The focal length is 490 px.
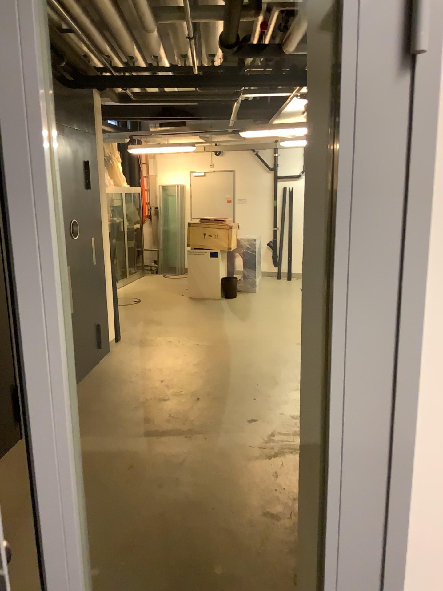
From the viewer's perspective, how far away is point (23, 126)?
0.64 m

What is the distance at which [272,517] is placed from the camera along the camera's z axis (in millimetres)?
2873

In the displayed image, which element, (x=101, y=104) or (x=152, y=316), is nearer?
(x=152, y=316)

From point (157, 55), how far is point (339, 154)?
2.37 meters

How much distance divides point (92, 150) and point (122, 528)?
2.14 metres

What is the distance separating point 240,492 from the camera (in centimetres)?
310

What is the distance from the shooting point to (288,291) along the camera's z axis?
298 cm

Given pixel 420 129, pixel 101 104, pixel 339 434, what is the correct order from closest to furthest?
1. pixel 420 129
2. pixel 339 434
3. pixel 101 104

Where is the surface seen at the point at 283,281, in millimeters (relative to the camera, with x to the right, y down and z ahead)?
(387, -45, 3006)

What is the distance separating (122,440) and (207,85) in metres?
2.48

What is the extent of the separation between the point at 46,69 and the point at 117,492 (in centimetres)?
301

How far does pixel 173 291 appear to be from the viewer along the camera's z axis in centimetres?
171

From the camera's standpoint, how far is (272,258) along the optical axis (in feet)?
9.77

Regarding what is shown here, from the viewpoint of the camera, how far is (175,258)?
4.95 ft

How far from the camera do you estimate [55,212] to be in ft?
2.28

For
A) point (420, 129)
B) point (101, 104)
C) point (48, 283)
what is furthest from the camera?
point (101, 104)

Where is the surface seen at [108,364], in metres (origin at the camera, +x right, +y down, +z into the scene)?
(-0.65, 0.44, 2.85)

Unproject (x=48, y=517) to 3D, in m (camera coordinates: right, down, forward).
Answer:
(-0.27, 0.35, 0.76)

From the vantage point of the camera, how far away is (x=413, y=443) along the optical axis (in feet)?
2.47

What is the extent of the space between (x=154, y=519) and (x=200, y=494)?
13.7 inches

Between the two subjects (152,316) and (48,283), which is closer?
(48,283)

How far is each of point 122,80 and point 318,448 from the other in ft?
7.17

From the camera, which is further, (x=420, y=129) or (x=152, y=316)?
(x=152, y=316)
